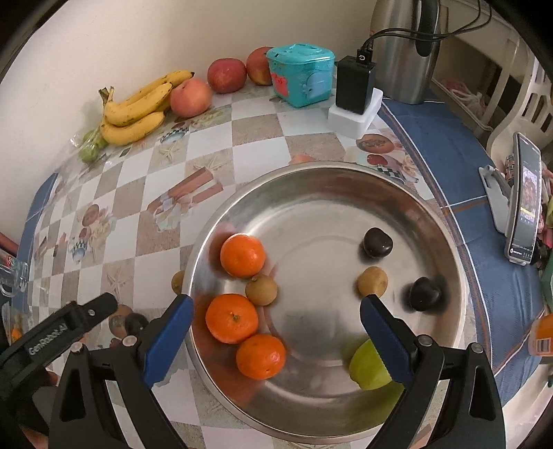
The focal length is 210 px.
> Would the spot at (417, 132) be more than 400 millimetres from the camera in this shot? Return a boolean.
false
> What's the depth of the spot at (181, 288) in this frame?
16.7 centimetres
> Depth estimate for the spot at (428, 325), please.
13.8 centimetres
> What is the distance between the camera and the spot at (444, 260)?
14.2 centimetres
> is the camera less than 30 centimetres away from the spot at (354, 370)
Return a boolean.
true
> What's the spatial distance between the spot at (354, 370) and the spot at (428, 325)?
8.1 centimetres
